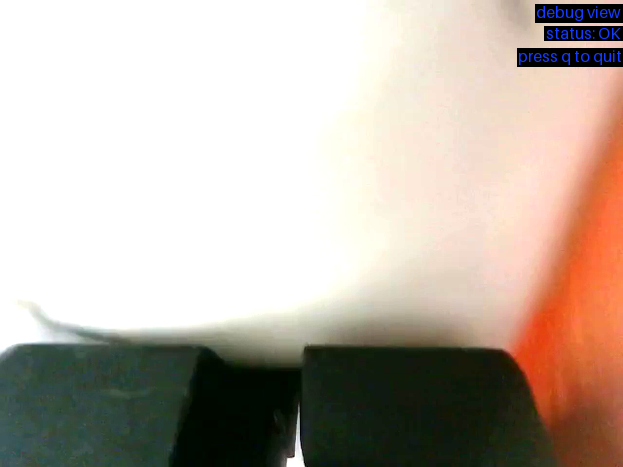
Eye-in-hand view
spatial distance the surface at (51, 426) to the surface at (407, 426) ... 28 mm
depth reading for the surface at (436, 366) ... 32 mm
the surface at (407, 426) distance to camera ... 29 mm
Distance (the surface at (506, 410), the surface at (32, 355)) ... 40 mm
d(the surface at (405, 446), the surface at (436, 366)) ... 7 mm
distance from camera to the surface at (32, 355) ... 33 mm
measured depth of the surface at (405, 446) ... 28 mm
